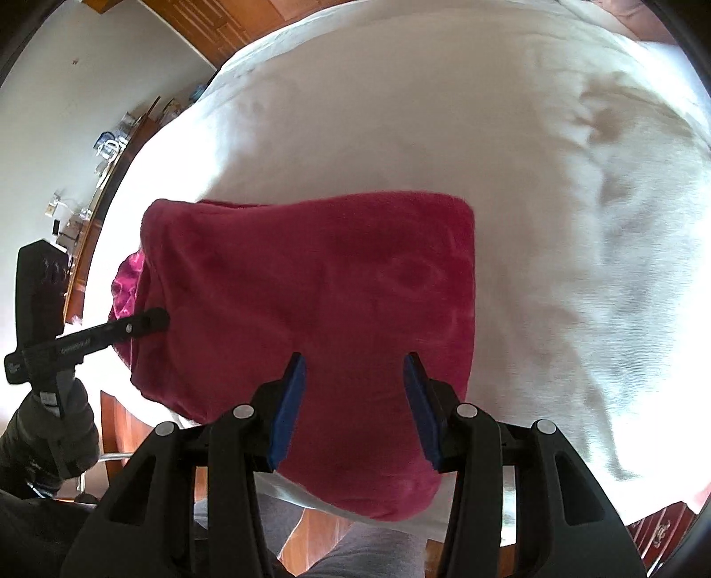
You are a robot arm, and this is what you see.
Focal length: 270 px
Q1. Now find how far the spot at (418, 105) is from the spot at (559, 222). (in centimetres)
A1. about 22.4 centimeters

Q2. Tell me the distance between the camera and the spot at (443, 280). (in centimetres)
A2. about 16.7 centimeters

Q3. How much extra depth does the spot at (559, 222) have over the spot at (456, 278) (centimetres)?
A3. about 3.3 centimeters

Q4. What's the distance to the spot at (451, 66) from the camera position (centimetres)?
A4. about 27.4 centimeters

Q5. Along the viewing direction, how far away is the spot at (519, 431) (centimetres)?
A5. about 6.8 centimeters

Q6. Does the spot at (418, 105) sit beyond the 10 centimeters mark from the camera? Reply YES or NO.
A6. YES

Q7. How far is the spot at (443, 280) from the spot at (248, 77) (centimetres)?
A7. about 61.3 centimeters

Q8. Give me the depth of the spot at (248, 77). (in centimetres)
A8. about 43.5 centimeters

